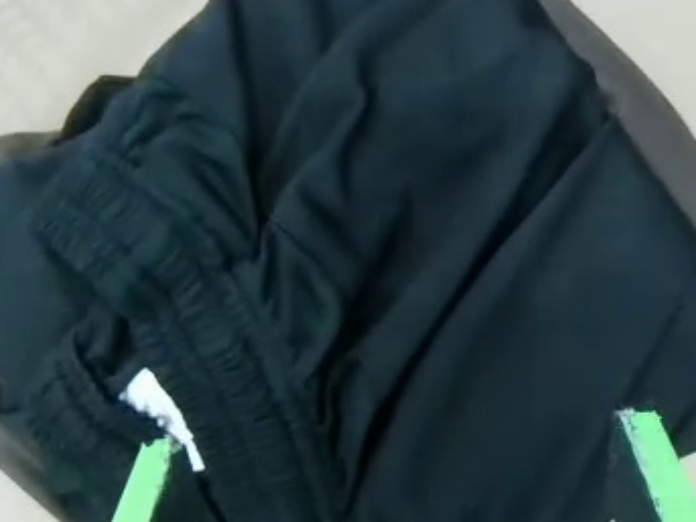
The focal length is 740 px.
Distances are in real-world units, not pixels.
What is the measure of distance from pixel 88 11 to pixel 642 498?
0.345 m

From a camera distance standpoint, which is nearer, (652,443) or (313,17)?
(652,443)

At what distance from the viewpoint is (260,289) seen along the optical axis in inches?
7.74

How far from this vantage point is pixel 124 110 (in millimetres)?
208

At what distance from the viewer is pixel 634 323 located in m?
0.193

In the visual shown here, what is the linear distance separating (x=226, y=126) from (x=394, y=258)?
2.31 inches

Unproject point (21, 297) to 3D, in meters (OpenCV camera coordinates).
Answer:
(-0.109, 0.012, 0.230)

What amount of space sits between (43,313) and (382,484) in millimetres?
118

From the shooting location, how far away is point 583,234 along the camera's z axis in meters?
0.197

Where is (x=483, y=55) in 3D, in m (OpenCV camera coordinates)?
(0.038, -0.059, 0.204)

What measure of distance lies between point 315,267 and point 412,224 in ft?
0.101

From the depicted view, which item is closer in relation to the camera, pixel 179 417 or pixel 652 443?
pixel 652 443

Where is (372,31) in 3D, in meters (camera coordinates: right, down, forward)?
(0.006, -0.066, 0.208)

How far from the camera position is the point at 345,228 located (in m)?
0.202

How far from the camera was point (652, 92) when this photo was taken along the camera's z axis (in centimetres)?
25.3

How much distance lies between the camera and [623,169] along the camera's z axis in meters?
0.198

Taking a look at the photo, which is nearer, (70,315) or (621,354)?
(621,354)

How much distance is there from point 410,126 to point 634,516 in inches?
4.94

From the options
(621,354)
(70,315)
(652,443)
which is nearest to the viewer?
(652,443)

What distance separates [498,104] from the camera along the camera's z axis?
7.95 inches

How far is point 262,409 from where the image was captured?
19.8cm

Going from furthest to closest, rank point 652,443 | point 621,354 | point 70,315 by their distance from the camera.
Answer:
1. point 70,315
2. point 621,354
3. point 652,443

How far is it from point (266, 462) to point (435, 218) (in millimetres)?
83
